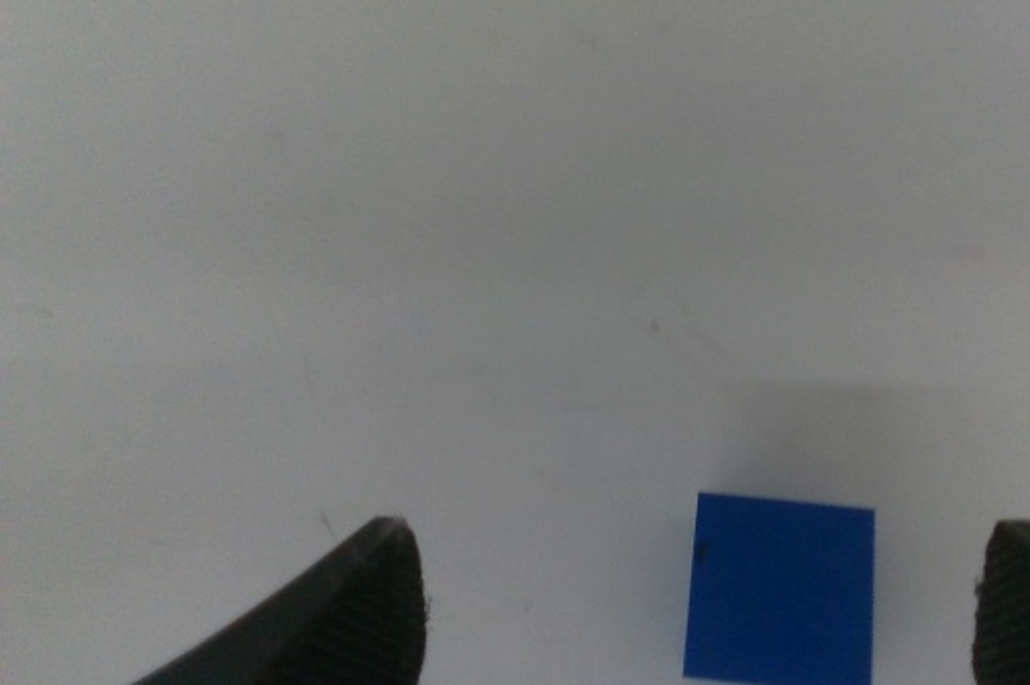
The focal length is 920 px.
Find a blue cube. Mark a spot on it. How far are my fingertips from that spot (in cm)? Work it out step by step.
Where the fingertips would meet: pixel (696, 589), depth ≈ 11.9 cm
Blue cube: pixel (782, 588), depth ≈ 24.5 cm
Ahead = object depth - fingertip depth = 24.5 - 11.9 = 12.6 cm
Right of the fingertips ≈ 3.1 cm
Down from the fingertips ≈ 3.4 cm
Straight-line distance = √(ahead² + right² + down²) = √(12.6² + 3.1² + 3.4²) = 13.4 cm
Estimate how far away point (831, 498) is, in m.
0.306
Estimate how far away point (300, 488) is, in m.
0.321
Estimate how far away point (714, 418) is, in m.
0.319
